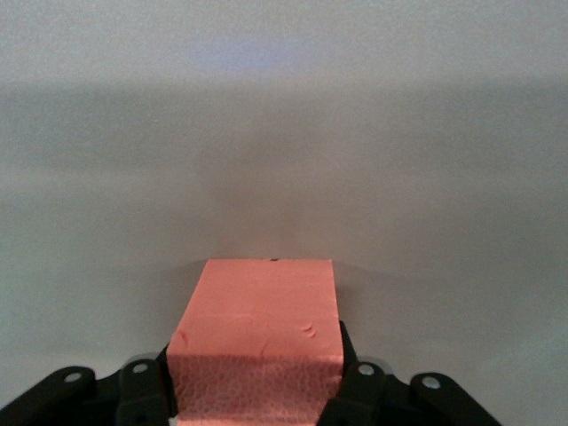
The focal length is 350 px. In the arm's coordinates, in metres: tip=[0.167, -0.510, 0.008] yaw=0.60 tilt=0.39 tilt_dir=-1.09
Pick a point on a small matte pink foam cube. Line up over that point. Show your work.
Small matte pink foam cube: at (255, 350)
Where the gripper would land: (268, 321)
Offset right in the picture ≈ 0.002 m
Offset up in the picture ≈ 0.038 m (as if seen from straight overhead; perspective puts the point's pixel below the landing spot)
Picture right, in the arm's axes = (cos(yaw), sin(yaw)) = (cos(0.60), sin(0.60)) = (0.825, 0.565)
Picture up, in the arm's axes = (-sin(yaw), cos(yaw)) = (-0.565, 0.825)
Move = offset right × picture right + offset up × picture up = 0.002 × (0.825, 0.565) + 0.038 × (-0.565, 0.825) = (-0.020, 0.032) m
New position = tip + move = (0.167, -0.510) + (-0.020, 0.032) = (0.147, -0.478) m
Distance to move = √((-0.020)² + 0.032²) = 0.038 m
Already lined up (within 0.02 m)? 0.038 ≥ 0.02, so no
